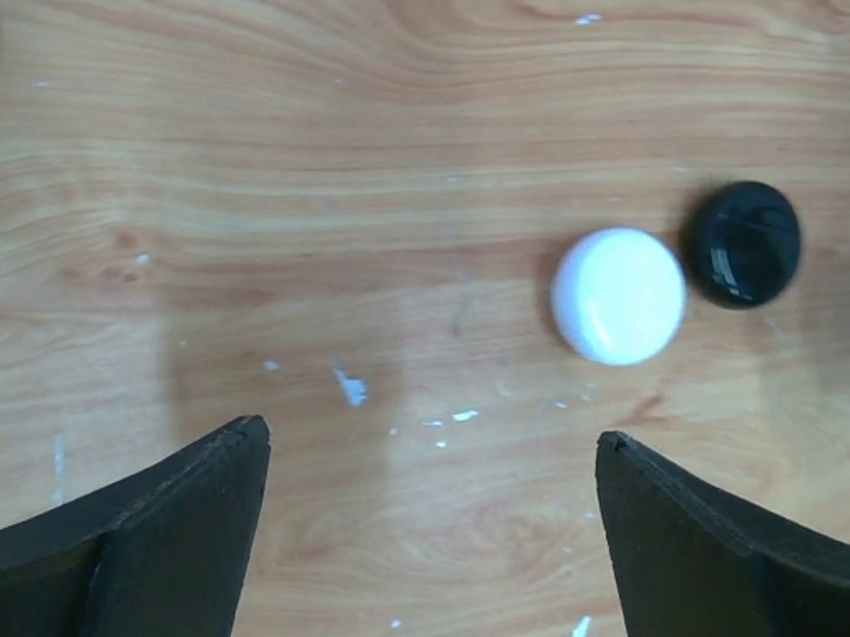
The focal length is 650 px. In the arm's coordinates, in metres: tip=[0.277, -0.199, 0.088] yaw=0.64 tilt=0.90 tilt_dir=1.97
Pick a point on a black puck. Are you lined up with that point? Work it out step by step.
Black puck: at (742, 234)
Where the gripper would land, going straight down: (365, 411)
Offset right in the image ≈ 0.135 m
Offset up in the image ≈ 0.068 m
Image right, in the arm's axes = (cos(yaw), sin(yaw)) = (cos(0.64), sin(0.64)) = (0.802, 0.597)
Image up, in the arm's axes = (-sin(yaw), cos(yaw)) = (-0.597, 0.802)
Move = offset right · image right + offset up · image up = 0.135 · (0.802, 0.597) + 0.068 · (-0.597, 0.802) = (0.068, 0.135) m
Goal = tip + move = (0.277, -0.199) + (0.068, 0.135) = (0.345, -0.064) m
Distance to move = √(0.068² + 0.135²) = 0.151 m
Lined up (within 0.02 m)? 0.151 ≥ 0.02, so no
